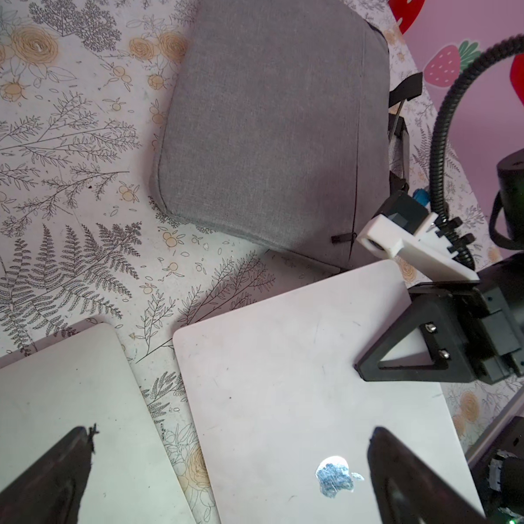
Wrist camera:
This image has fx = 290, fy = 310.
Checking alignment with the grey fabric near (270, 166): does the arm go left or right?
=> Right.
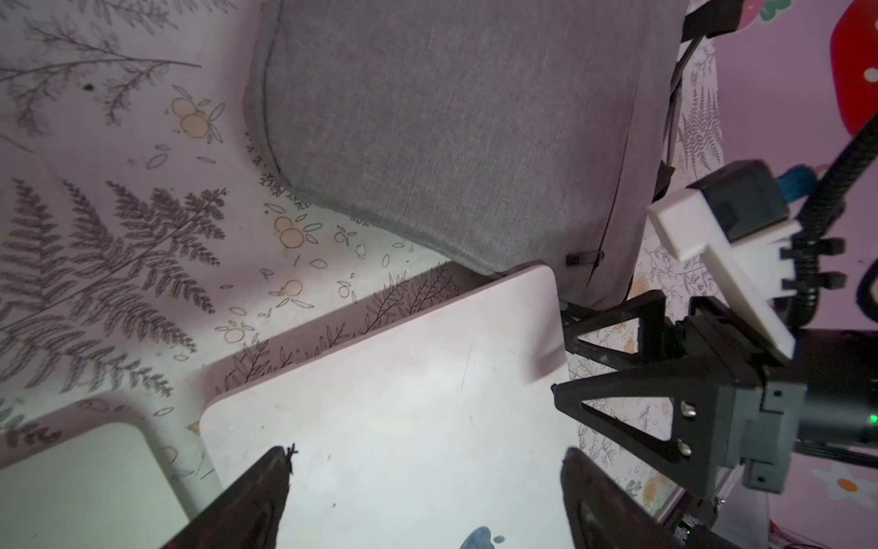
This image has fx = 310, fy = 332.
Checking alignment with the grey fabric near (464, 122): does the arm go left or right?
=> Right.
